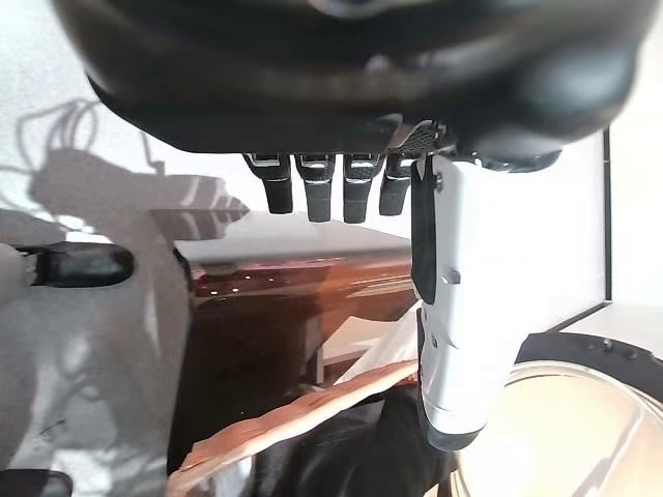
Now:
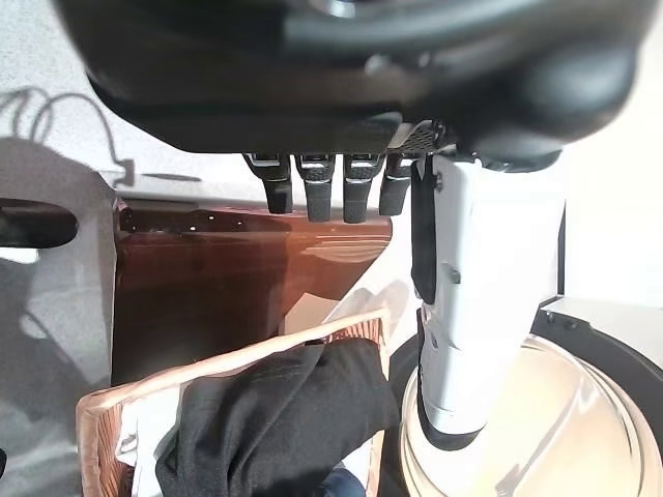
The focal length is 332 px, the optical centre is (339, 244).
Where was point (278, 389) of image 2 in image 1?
[343, 454]
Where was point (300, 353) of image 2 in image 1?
[361, 412]
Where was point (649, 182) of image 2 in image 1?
out of view
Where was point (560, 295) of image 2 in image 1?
[608, 301]
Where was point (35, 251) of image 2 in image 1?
[98, 289]
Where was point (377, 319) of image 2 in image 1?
hidden
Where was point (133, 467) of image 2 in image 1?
out of view
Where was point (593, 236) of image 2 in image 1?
[642, 238]
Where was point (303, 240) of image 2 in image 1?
[354, 288]
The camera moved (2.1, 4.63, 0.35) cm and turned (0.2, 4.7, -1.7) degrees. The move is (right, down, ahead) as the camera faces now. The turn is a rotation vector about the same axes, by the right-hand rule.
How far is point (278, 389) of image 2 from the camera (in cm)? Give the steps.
Match in image 1: (343, 454)
Lens distortion: small
With the camera's turn undone = (343, 454) rotated by (-0.2, -4.7, 1.7) degrees = (309, 456)
Disparity in y = 456 - 389 = 67 px
Pixels from centre = 456 - 244 = 212 px
Depth = (focal length * move down - pixels from centre * move ahead) / disparity = (332 * 4.63 - 212 * 0.35) / 67 = (1537.16 - 74.2) / 67 = 1462.96 / 67 = 21.8 cm
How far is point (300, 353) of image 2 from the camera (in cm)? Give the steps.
Match in image 1: (361, 412)
Lens distortion: small
With the camera's turn undone = (361, 412) rotated by (-0.2, -4.7, 1.7) degrees = (329, 413)
Disparity in y = 413 - 353 = 60 px
Pixels from centre = 413 - 244 = 169 px
Depth = (focal length * move down - pixels from centre * move ahead) / disparity = (332 * 4.63 - 169 * 0.35) / 60 = (1537.16 - 59.15) / 60 = 1478.01 / 60 = 24.6 cm
